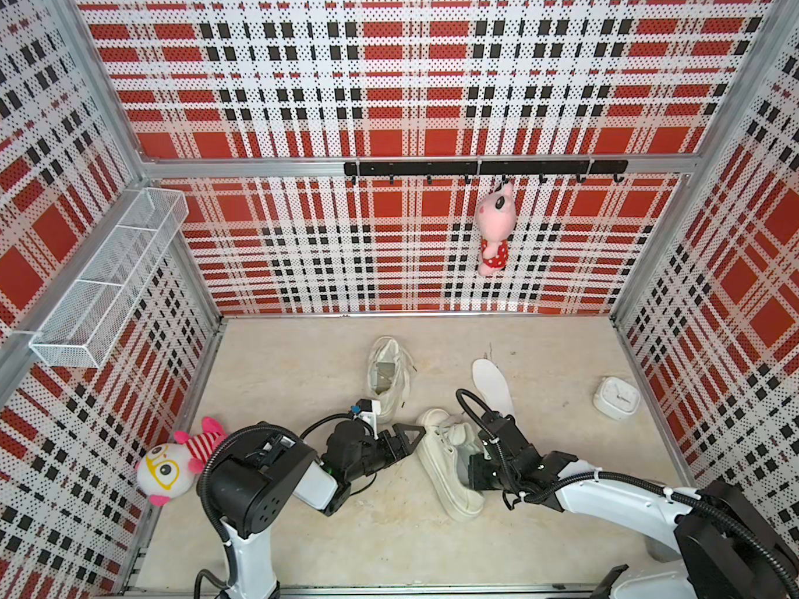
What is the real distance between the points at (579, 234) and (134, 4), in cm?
101.3
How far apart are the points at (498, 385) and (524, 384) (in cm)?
7.2
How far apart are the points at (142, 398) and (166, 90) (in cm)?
62.7
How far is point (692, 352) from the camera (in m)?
0.969
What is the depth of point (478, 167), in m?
0.900
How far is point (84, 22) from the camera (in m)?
0.734
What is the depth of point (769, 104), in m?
0.768
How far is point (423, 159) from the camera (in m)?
0.917
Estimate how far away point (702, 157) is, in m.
0.892
